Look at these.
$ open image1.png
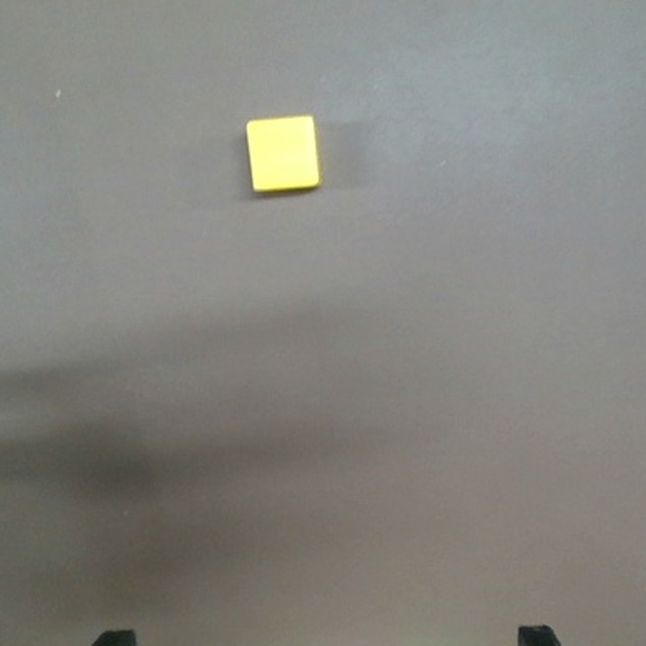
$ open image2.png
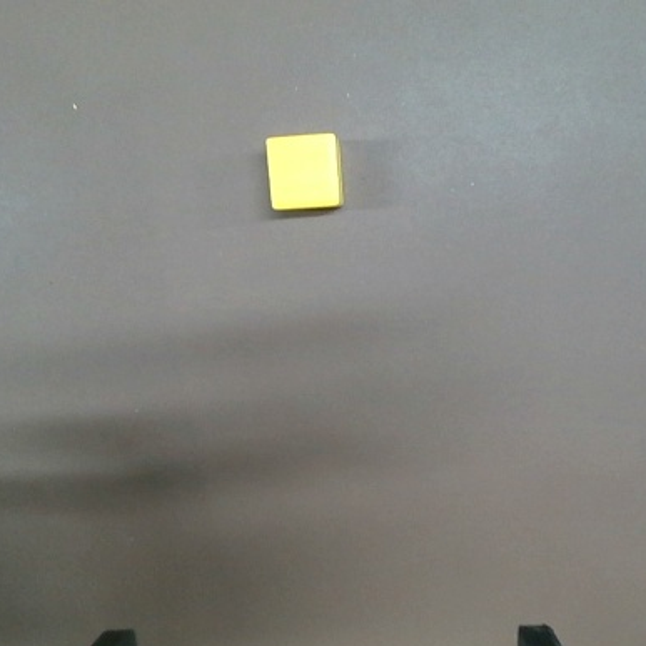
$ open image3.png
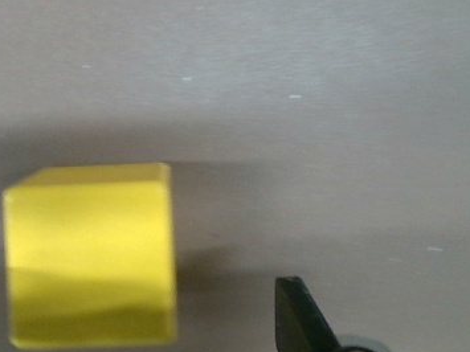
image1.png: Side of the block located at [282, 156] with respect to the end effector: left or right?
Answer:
Left
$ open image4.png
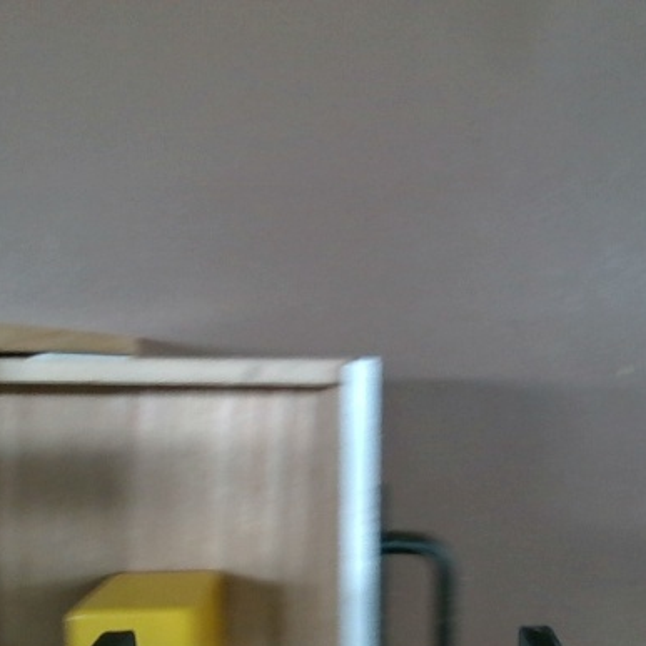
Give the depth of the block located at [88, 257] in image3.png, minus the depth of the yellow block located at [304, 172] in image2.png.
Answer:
-315 mm
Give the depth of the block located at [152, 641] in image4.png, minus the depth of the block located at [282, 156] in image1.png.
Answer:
-245 mm
